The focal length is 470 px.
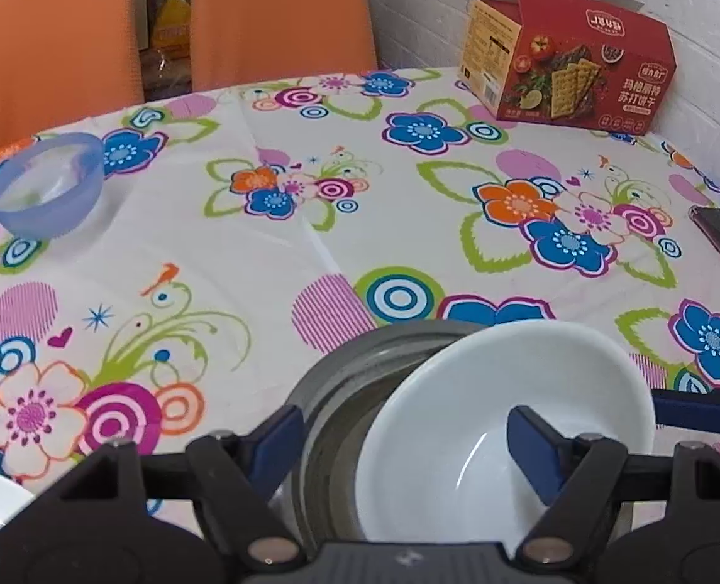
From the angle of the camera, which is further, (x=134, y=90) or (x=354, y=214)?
(x=134, y=90)

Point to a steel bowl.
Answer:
(336,385)

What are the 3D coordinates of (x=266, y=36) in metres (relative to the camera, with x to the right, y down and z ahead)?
(-0.190, -0.487, 0.790)

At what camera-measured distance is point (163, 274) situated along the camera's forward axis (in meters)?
0.27

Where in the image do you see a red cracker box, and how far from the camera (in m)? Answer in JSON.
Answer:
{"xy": [569, 59], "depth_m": 0.406}

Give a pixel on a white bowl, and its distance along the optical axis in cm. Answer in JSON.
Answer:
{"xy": [500, 385], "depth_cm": 14.6}

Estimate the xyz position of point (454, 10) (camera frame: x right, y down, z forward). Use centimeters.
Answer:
(17.4, -56.8, 80.7)

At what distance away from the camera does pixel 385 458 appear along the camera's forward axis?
13.4cm

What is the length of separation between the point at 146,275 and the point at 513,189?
28.7 centimetres

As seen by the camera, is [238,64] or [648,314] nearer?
[648,314]

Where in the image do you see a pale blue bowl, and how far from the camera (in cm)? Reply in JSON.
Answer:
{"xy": [47, 184], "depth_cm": 32.9}

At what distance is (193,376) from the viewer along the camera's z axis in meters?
0.23

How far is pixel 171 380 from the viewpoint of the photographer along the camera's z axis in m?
0.23

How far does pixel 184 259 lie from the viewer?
28.4cm

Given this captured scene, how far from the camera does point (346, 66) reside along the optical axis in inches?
34.72

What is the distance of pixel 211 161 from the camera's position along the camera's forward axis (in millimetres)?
359

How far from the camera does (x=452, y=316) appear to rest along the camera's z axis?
27.0cm

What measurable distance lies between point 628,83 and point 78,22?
0.85 m

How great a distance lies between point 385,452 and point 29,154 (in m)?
0.35

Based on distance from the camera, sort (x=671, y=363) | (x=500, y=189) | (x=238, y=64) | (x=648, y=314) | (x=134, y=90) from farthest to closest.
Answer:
(x=238, y=64) > (x=134, y=90) > (x=500, y=189) > (x=648, y=314) > (x=671, y=363)

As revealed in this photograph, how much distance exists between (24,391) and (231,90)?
365mm
